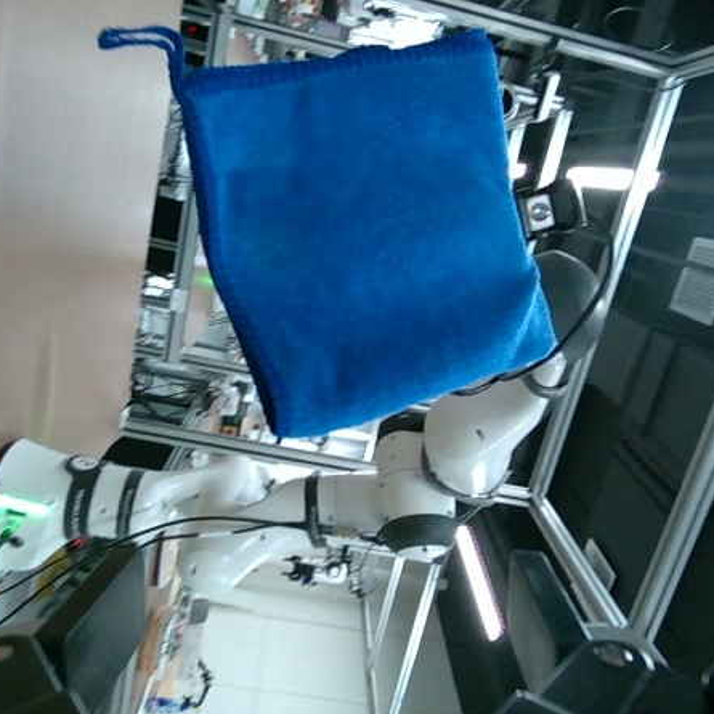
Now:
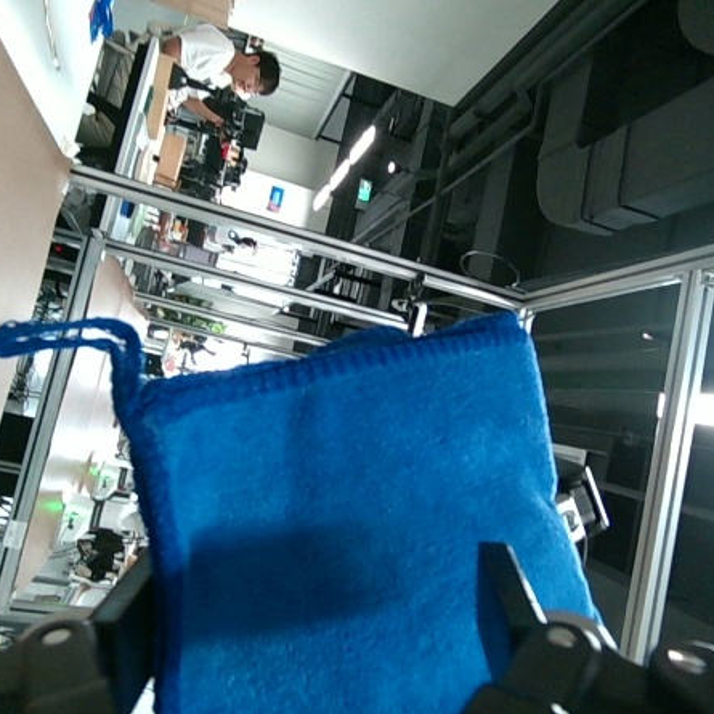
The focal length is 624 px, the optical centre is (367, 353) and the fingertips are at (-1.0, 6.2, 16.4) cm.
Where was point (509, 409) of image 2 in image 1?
[460, 105]
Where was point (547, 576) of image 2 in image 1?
[485, 230]
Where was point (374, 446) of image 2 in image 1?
[350, 126]
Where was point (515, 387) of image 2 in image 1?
[470, 88]
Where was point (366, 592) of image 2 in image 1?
[341, 218]
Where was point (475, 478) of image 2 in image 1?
[430, 155]
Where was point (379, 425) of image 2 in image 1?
[354, 111]
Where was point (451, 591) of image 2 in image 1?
[404, 225]
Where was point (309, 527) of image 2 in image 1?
[304, 175]
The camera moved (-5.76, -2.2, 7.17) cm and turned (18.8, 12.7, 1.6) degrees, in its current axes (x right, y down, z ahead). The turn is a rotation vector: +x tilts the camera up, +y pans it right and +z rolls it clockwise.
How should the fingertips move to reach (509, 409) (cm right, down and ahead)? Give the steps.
Same point in image 1: (460, 105)
Lens distortion: small
With the camera's turn undone = (460, 105) rotated by (-18.8, -12.7, -1.6) degrees = (314, 323)
Parallax in x = 314 - 509 = -195 px
Pixels from centre = 314 - 367 = -53 px
Depth = (focal length * move right - pixels from centre * move ahead) / parallax = (624 * (-5.76) - (-53) * 7.17) / (-195) = (-3594.24 - (-380.01)) / (-195) = -3214.23 / (-195) = 16.5 cm
Right of the camera = (x - centre x) * depth / focal length = (509 - 367) * 16.5 / 624 = 3.8 cm
Down from the camera = (y - centre y) * depth / focal length = (409 - 353) * 16.5 / 624 = 1.5 cm
Offset = (right, down, depth) - fingertips = (3.8, 1.5, 16.5) - (-1.0, 6.2, 16.4) = (4.8, -4.7, 0.1) cm
Is that point where the fingertips would close? no
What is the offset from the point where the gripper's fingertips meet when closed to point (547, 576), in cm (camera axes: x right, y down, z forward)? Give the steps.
Same point in image 1: (485, 230)
Lens distortion: small
With the camera's turn undone = (485, 230) rotated by (-18.8, -12.7, -1.6) degrees = (343, 437)
Parallax in x = 343 - 547 = -204 px
Pixels from centre = 343 - 367 = -24 px
Depth = (focal length * move right - pixels from centre * move ahead) / parallax = (624 * (-5.76) - (-24) * 7.17) / (-204) = (-3594.24 - (-172.08)) / (-204) = -3422.16 / (-204) = 16.8 cm
Right of the camera = (x - centre x) * depth / focal length = (547 - 367) * 16.8 / 624 = 4.8 cm
Down from the camera = (y - centre y) * depth / focal length = (576 - 353) * 16.8 / 624 = 6.0 cm
Offset = (right, down, depth) - fingertips = (4.8, 6.0, 16.8) - (-1.0, 6.2, 16.4) = (5.8, -0.2, 0.4) cm
Is that point where the fingertips would close? no
